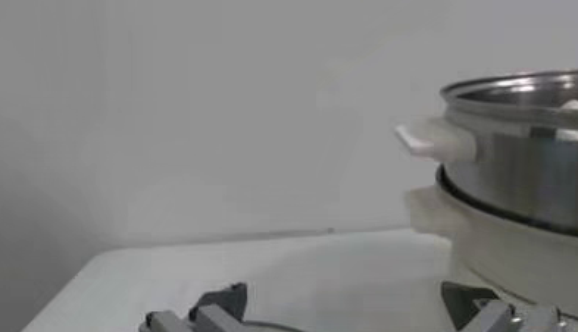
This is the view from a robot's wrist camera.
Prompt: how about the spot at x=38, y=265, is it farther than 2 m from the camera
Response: no

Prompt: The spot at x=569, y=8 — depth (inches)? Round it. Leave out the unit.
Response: 24

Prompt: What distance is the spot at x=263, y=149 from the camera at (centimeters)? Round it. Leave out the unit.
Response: 66

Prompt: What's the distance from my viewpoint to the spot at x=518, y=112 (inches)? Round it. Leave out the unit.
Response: 11

